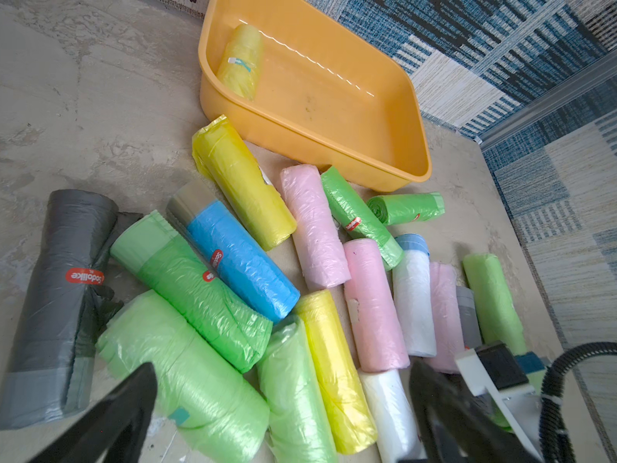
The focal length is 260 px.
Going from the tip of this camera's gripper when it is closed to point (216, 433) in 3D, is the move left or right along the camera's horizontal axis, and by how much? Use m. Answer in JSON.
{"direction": "left", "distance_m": 0.055}

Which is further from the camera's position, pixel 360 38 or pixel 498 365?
pixel 360 38

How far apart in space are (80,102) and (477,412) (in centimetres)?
35.7

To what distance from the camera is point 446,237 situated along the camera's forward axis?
1.607 feet

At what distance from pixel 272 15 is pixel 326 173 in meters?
0.25

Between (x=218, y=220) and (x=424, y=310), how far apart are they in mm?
267

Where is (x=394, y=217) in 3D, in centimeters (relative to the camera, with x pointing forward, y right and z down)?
(37.5, 11.8, -1.9)

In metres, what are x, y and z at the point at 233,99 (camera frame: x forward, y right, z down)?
(0.247, -0.075, -0.122)

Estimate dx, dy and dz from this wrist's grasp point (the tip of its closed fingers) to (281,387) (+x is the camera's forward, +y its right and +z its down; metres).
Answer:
(0.115, -0.014, 0.070)

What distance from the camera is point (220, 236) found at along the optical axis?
0.23m

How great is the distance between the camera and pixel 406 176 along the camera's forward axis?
1.168 ft

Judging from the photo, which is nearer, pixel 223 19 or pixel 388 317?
pixel 388 317

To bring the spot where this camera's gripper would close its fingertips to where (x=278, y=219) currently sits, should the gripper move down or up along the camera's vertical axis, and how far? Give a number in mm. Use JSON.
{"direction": "up", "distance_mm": 60}

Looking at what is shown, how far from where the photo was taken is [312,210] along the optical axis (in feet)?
0.95

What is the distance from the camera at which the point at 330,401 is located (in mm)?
239

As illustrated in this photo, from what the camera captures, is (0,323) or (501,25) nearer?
(0,323)

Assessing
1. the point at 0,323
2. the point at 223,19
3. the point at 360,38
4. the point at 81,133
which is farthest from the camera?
the point at 360,38

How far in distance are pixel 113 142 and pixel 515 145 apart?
864 mm

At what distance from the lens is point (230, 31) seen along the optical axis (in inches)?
14.31

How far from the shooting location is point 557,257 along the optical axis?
62.9 cm

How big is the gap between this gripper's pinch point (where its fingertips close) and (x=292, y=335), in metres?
0.13

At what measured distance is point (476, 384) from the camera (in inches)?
10.31

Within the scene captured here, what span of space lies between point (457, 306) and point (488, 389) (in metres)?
0.12

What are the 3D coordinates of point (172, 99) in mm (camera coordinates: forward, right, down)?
(292, -164, -149)

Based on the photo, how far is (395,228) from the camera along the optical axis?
1.369 ft

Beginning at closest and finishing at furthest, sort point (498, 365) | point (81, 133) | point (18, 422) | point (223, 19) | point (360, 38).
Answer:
point (18, 422)
point (81, 133)
point (498, 365)
point (223, 19)
point (360, 38)

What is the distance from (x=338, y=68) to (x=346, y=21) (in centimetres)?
6.6
